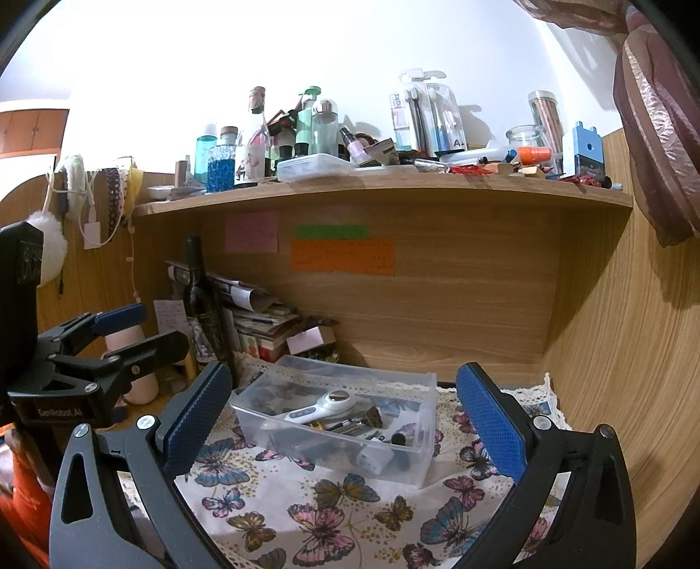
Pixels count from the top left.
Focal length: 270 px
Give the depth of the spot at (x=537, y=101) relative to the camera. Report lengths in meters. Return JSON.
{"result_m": 0.267}
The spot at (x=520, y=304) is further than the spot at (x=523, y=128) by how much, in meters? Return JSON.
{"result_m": 0.165}
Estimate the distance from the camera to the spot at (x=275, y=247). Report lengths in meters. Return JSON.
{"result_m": 0.550}
